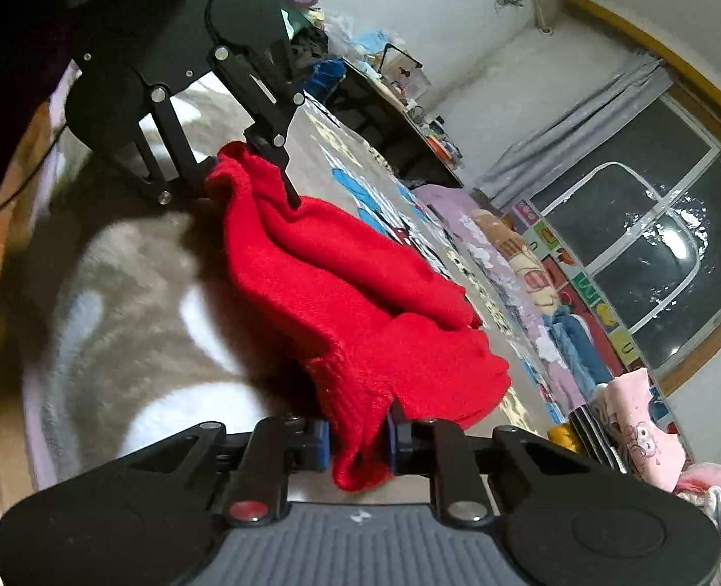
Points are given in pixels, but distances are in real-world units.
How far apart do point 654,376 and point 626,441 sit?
142.3cm

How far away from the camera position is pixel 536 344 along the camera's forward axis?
1232mm

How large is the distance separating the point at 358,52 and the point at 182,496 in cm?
183.6

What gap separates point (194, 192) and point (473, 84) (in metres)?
2.51

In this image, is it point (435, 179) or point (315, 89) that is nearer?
point (315, 89)

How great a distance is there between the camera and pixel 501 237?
1.52m

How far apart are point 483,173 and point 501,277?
2.952 feet

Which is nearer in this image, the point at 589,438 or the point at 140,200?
the point at 140,200

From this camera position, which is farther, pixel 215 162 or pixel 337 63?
pixel 337 63

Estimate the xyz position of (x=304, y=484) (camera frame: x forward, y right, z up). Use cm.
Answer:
(11.2, -1.9, -6.3)

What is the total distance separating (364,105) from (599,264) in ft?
4.47

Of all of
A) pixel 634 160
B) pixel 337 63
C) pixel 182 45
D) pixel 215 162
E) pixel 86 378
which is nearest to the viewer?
pixel 86 378

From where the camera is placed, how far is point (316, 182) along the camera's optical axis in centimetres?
36.7

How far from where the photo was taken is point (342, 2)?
141.8 centimetres

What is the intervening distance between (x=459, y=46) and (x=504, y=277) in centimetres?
157.8

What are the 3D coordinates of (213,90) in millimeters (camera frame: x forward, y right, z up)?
(325, -151, 211)

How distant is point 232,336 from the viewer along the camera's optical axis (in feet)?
0.50

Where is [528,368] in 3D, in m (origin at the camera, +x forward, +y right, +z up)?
(0.783, 0.386, -0.168)

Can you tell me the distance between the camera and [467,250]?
1.40 metres

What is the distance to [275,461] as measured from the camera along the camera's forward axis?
0.230 ft

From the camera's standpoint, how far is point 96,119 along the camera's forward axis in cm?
13.1

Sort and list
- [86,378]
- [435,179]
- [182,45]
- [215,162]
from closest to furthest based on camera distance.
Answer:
[86,378], [182,45], [215,162], [435,179]

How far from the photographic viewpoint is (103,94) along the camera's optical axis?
128mm
